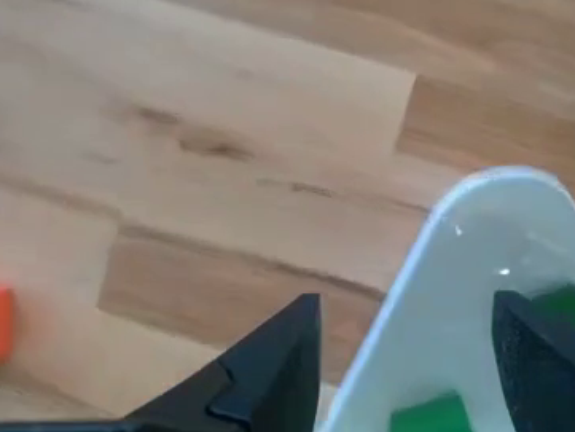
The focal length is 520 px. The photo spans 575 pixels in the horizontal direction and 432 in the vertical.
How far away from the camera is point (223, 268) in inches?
8.94

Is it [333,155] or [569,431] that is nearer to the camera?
[569,431]

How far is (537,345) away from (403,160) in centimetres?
14.0

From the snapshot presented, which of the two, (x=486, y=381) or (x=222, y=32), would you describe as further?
(x=222, y=32)

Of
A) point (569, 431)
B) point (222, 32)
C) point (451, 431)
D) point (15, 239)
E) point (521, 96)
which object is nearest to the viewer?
point (569, 431)

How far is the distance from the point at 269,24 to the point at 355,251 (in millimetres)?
102

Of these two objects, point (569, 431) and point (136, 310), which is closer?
point (569, 431)

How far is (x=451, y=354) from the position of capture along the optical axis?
0.204 metres

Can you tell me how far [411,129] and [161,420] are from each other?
174 millimetres

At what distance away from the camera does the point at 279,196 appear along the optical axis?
0.222 meters

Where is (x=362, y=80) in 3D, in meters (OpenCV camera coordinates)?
(0.032, -0.056, 0.214)

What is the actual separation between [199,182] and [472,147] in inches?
4.56

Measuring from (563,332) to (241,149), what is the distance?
0.166m

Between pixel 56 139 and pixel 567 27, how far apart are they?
0.726ft

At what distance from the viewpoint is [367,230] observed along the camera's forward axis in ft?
0.703

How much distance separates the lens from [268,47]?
221 millimetres

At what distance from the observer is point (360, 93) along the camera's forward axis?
21.4 cm

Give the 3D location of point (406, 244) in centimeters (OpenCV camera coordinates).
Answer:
(5.0, 1.2, 21.1)

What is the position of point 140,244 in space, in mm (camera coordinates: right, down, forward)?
(-62, 12, 234)

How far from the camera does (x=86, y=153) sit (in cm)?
23.8

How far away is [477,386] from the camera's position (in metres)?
0.202

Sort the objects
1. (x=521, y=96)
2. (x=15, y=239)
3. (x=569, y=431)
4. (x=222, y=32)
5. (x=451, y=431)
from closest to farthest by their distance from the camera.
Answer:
(x=569, y=431)
(x=451, y=431)
(x=521, y=96)
(x=222, y=32)
(x=15, y=239)

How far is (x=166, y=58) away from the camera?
230 mm
